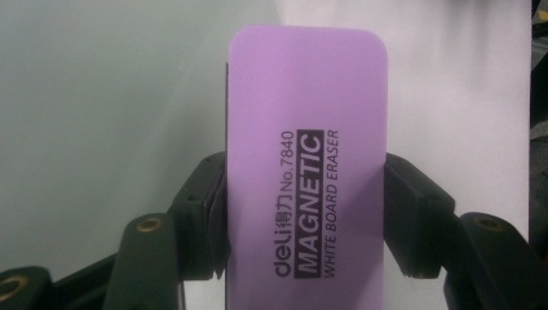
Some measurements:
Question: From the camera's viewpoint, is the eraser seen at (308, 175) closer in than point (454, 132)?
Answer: yes

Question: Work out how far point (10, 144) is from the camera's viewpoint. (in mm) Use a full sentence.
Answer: The range from the camera to point (10, 144) is 179 millimetres.

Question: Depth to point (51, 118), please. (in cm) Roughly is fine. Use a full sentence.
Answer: The distance from the camera to point (51, 118) is 19 centimetres.

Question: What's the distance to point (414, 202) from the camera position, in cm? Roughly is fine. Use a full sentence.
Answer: The range from the camera to point (414, 202) is 7 centimetres.

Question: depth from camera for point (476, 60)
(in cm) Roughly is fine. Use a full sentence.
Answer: The estimated depth of point (476, 60) from the camera is 21 centimetres.

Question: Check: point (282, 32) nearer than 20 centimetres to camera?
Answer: yes

